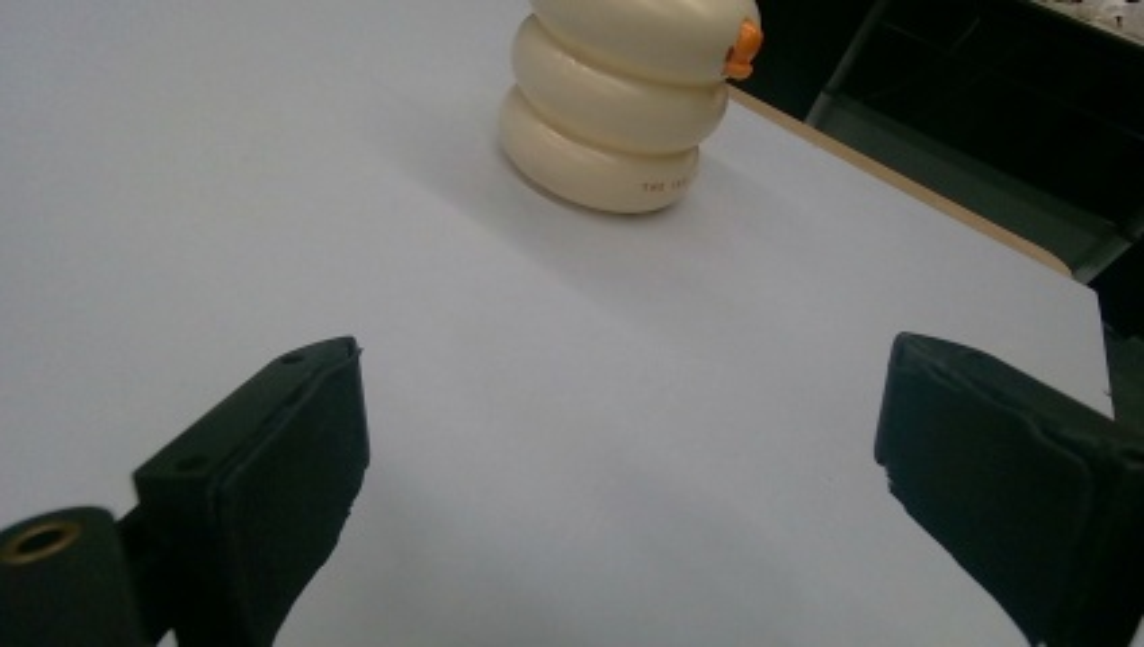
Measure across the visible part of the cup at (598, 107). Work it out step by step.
True size ≈ 10.1 cm
Opposite edges: (503, 107), (724, 107)
Size in pixels = 724 − 503 = 221 px
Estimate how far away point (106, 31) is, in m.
0.279
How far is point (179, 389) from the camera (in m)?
0.159
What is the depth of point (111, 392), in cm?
15.3
